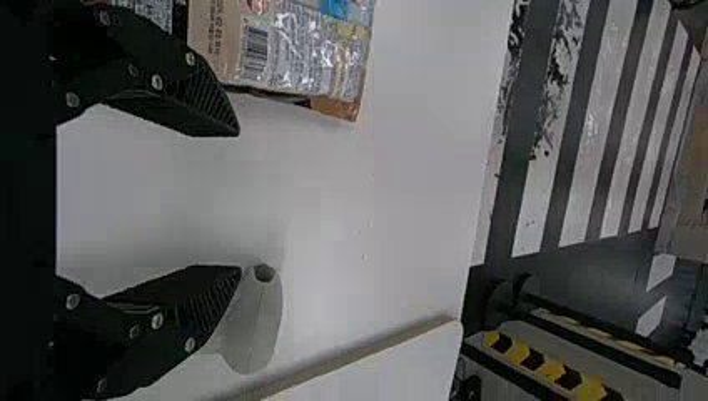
Give the depth of the spot at (613,299) relative to the camera. Tell me briefly.
Depth: 414 centimetres.

Give the depth of the barcode at (254,52) relative to the camera. Tell me briefly.
Depth: 24 centimetres.

Give the depth of the spot at (495,269) relative to the camera. Tell me briefly.
Depth: 217 centimetres.

Give the depth of the spot at (638,99) relative to the camera. Tell me briefly.
Depth: 332 centimetres.

Give the depth of the spot at (635,17) relative to the camera. Tell me briefly.
Depth: 286 centimetres.

Give the depth of the spot at (456,47) relative to the camera. Tell me briefly.
Depth: 43 centimetres.

